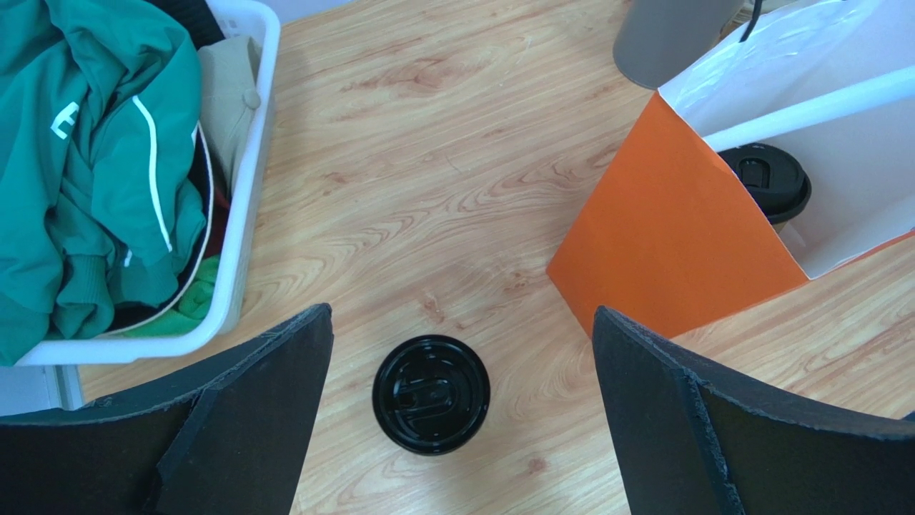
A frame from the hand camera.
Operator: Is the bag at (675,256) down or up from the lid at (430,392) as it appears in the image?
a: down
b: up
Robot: b
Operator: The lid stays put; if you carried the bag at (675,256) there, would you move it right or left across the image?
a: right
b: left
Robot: b
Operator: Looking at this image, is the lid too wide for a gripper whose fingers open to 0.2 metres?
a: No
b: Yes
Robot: a
